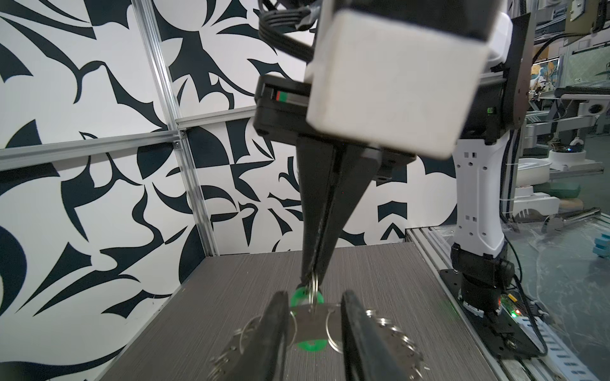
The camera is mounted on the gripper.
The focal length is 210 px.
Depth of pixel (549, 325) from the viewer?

0.380m.

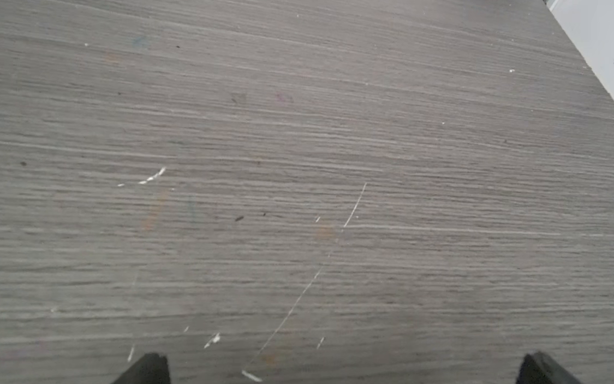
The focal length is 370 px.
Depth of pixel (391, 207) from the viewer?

0.183m.

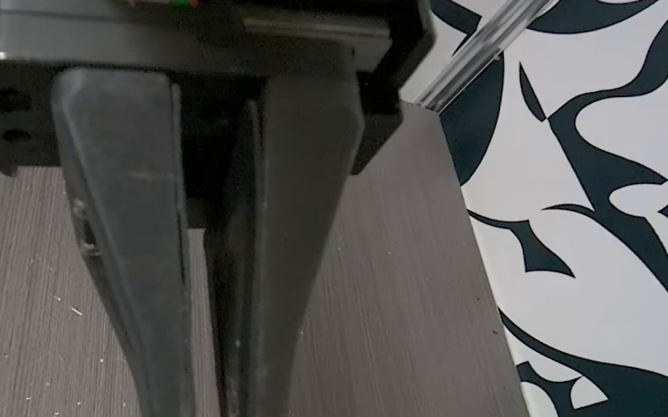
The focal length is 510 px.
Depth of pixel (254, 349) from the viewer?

0.093m.

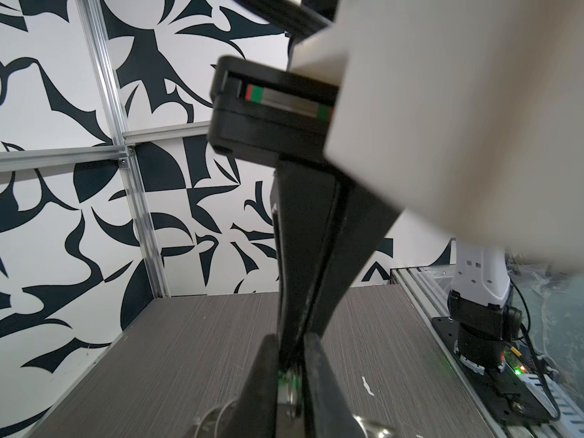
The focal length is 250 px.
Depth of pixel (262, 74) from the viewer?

0.077m.

